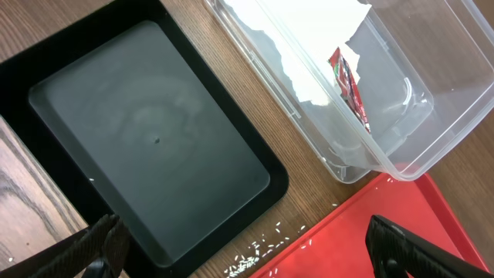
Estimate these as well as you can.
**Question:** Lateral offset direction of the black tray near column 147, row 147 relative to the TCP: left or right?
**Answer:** left

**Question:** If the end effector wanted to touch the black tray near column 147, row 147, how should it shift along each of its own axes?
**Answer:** left: 11.5 centimetres, down: 6.2 centimetres, forward: 18.2 centimetres

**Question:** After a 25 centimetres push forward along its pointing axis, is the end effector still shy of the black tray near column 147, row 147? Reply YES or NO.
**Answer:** NO

